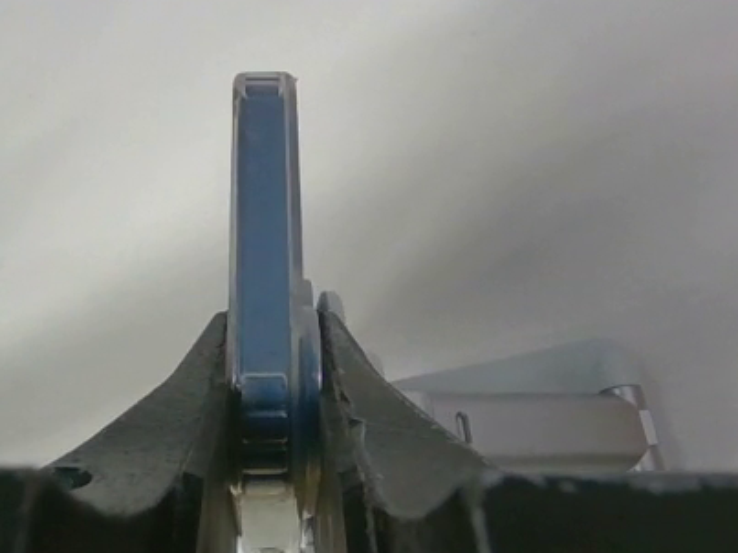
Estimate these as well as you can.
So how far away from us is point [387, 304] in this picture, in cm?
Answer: It's about 29.1 centimeters away.
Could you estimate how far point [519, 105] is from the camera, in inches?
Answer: Approximately 11.9 inches.
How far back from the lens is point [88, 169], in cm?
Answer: I'd estimate 37.4 centimeters.
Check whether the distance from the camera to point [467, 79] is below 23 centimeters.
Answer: No.
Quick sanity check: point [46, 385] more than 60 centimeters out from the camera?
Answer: No.
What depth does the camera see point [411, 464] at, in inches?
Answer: I'd estimate 3.1 inches.
